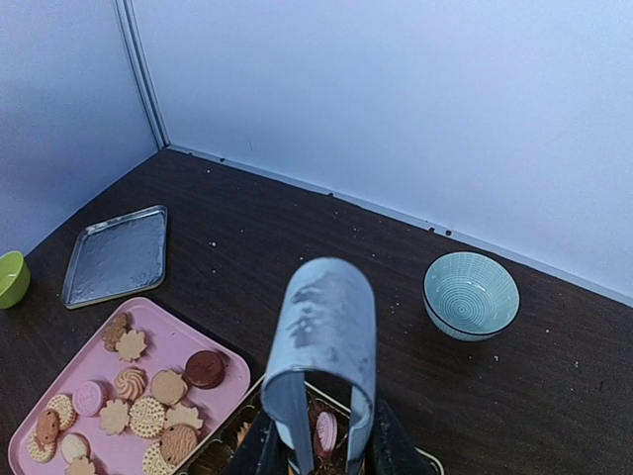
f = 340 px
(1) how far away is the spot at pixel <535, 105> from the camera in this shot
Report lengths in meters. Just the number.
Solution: 0.318
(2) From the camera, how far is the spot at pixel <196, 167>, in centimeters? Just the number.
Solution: 65.0
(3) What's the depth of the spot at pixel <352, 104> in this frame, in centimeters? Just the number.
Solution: 45.6
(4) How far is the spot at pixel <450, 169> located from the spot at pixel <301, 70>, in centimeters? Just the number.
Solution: 26.2
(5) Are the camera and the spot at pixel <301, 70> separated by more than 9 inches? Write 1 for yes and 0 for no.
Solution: 1
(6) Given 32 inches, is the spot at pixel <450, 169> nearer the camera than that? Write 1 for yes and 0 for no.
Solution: 1
